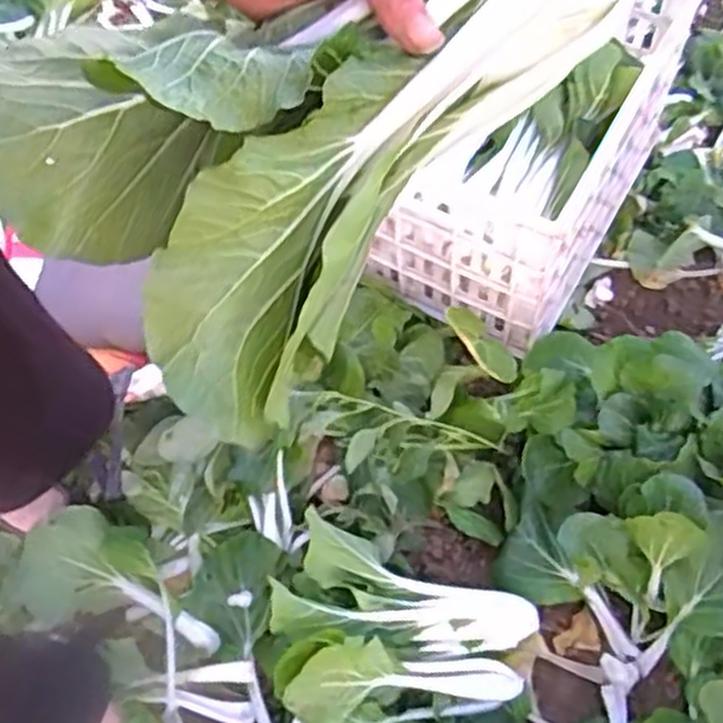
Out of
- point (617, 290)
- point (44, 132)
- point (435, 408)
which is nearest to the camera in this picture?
point (44, 132)

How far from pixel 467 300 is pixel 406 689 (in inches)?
18.84

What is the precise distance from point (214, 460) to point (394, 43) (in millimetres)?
755

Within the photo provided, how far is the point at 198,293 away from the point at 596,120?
2.623 feet

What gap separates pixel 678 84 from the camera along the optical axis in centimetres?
138.4

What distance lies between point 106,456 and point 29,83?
0.763 m

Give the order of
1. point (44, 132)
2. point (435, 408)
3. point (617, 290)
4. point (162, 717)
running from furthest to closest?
point (617, 290), point (435, 408), point (162, 717), point (44, 132)

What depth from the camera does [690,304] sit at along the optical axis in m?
1.252

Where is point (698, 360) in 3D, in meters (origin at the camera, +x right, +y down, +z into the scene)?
(0.384, -0.001, 0.948)

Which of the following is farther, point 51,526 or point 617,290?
point 617,290

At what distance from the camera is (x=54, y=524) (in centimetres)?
102.5

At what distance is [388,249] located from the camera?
3.746 ft

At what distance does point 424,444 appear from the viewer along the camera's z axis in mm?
1065

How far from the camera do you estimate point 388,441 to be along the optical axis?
3.471 ft

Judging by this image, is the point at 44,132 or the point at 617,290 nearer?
the point at 44,132

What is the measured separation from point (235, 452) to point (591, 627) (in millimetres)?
469

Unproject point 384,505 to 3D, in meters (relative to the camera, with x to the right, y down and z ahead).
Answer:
(0.028, 0.173, 1.030)

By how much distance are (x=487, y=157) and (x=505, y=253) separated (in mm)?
151

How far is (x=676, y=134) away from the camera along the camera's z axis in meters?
1.355

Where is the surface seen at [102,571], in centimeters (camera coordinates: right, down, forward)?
(-30.1, 24.4, 101.5)

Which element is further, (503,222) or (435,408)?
(435,408)

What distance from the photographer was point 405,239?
1.088 meters

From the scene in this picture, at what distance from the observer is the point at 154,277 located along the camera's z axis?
14.15 inches
